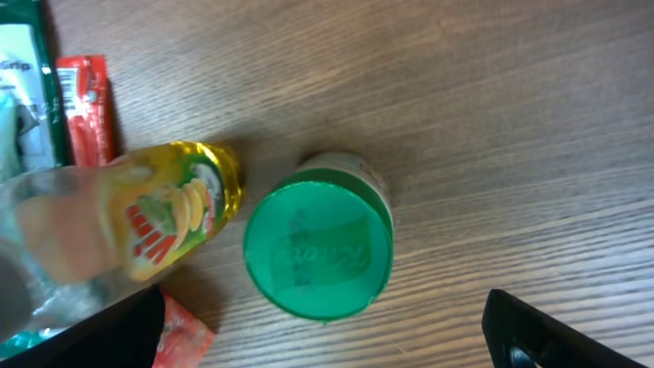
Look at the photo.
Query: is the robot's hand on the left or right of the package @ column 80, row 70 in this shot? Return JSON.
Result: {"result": "right"}
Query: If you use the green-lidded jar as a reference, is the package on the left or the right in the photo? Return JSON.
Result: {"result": "left"}
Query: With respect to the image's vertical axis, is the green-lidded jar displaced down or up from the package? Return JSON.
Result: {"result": "down"}
